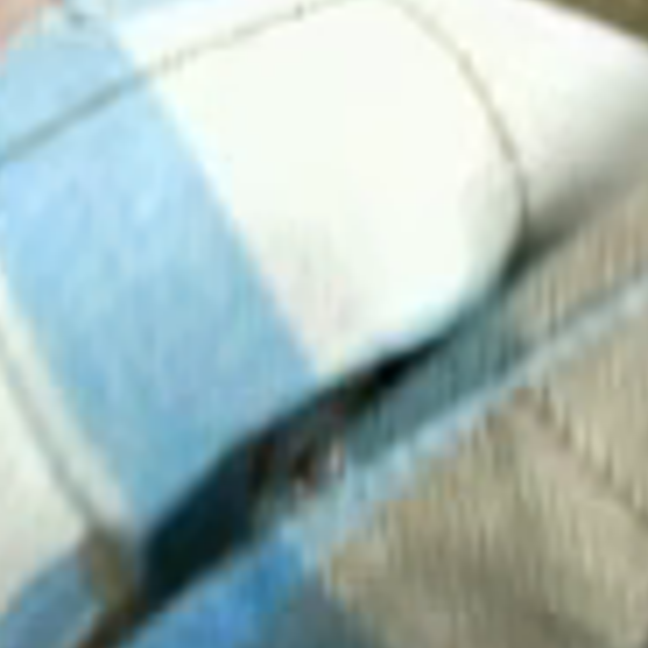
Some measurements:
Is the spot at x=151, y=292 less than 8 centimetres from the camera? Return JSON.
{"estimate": false}
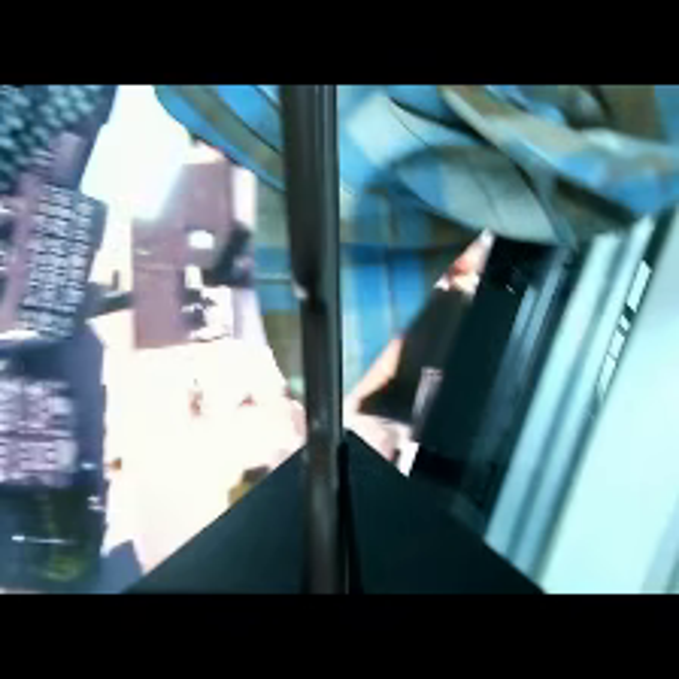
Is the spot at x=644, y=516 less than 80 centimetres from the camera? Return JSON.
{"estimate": true}
